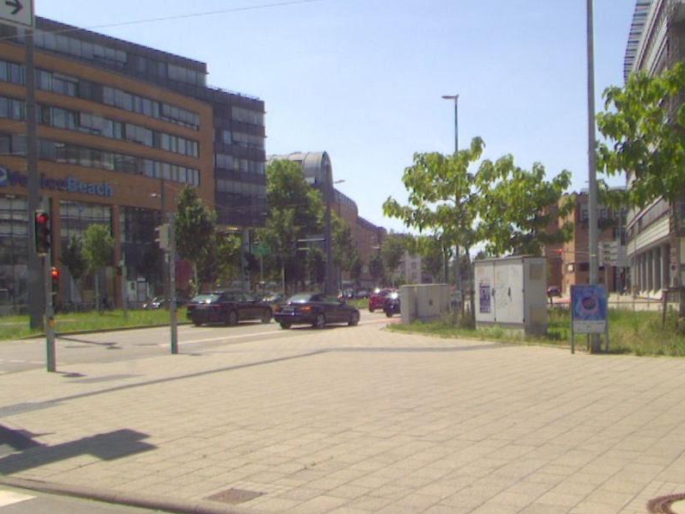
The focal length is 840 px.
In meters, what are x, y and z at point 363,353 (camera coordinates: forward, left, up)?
(18.11, -0.48, -2.00)

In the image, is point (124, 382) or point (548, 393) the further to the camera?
point (124, 382)

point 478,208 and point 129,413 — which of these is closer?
point 129,413

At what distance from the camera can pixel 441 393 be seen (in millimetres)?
10881

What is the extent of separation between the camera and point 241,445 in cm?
823

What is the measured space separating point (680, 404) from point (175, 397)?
6.66m

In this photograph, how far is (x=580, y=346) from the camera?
1753 cm

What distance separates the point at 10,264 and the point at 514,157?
62588 millimetres

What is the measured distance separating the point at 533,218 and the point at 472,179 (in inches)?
345

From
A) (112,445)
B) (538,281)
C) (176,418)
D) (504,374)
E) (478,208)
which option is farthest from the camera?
(478,208)

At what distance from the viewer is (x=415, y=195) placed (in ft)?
85.6

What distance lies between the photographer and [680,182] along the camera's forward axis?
53.1 feet

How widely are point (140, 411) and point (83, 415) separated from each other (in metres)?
0.68

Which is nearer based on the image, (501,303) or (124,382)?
(124,382)

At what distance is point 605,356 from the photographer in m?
15.2

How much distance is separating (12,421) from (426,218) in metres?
19.2

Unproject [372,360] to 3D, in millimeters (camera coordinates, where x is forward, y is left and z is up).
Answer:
(16389, -604, -1943)

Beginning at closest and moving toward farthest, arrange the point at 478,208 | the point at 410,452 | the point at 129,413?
the point at 410,452, the point at 129,413, the point at 478,208

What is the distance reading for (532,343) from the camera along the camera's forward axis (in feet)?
60.0

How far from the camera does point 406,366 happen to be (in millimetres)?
14780

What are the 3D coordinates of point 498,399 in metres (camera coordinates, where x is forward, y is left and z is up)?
(10.17, -1.92, -1.68)

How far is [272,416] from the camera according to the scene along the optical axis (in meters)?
9.69

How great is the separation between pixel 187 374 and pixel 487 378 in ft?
18.6
